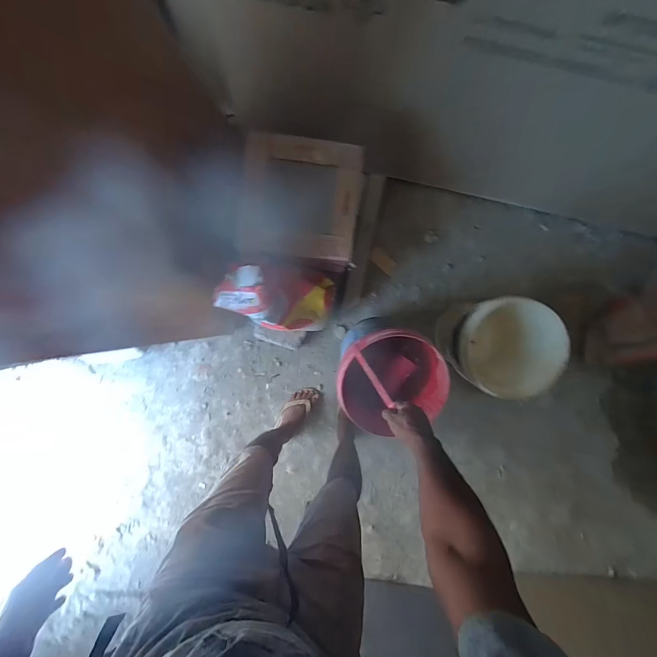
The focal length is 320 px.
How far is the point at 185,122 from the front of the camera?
28.85 inches

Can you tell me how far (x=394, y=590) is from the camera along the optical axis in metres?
1.170

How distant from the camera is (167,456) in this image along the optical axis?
1.287m

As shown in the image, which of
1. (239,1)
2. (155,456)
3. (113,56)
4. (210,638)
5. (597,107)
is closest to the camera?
(210,638)

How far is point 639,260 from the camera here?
44.20 inches

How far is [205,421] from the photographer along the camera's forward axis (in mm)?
1290

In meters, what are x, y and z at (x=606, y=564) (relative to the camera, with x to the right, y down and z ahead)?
(1.251, 1.065, 1.453)

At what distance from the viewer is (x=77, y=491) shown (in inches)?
50.82

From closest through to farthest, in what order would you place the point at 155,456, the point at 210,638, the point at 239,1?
the point at 210,638 → the point at 239,1 → the point at 155,456

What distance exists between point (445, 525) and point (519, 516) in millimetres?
1340

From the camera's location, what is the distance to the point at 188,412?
4.181ft

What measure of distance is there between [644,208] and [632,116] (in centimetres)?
30.0

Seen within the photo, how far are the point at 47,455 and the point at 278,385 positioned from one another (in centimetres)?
92.2

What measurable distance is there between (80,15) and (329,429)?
128.8cm

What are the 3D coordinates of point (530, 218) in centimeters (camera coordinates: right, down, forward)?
(75.4, -41.2, 120.6)

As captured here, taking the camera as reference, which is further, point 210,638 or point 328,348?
point 328,348

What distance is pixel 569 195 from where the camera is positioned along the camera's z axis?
1.193m

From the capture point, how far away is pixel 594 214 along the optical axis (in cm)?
118.8

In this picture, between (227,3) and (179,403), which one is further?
(179,403)

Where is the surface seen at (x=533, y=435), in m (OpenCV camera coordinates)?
(0.875, 0.455, 1.377)

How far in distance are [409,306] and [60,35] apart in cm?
114.2

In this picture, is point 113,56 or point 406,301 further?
point 406,301

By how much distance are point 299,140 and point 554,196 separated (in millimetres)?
1004
